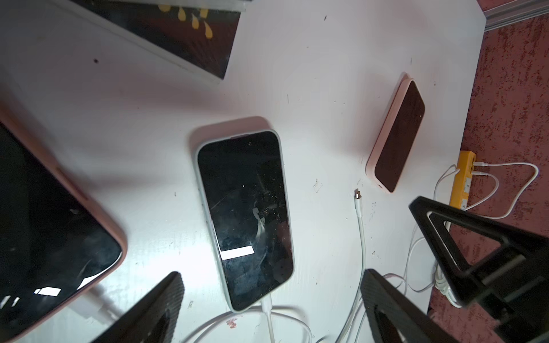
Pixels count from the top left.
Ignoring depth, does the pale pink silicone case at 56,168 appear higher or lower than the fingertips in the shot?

Higher

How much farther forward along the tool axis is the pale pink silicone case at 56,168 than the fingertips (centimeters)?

2.8 cm

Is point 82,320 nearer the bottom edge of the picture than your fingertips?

Yes

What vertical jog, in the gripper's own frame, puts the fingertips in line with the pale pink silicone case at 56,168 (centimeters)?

Up by 4.3 cm

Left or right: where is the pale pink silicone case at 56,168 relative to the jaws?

Left

